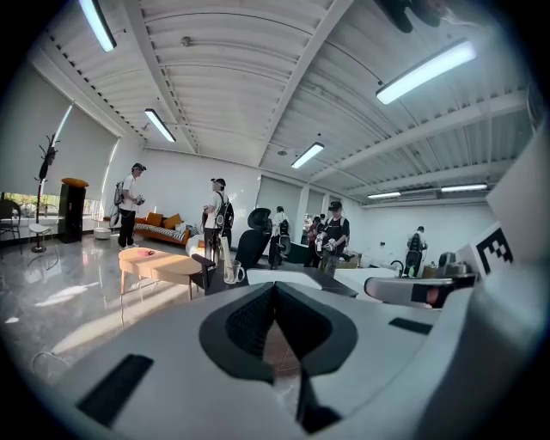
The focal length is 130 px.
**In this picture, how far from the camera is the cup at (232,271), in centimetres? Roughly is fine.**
~57 cm

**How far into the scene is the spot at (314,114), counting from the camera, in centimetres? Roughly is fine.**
~172 cm

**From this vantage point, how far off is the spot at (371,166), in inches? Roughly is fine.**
~107 in

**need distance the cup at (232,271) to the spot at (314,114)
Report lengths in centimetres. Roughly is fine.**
~242 cm

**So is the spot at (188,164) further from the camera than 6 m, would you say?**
No

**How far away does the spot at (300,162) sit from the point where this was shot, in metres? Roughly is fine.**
~2.86 m

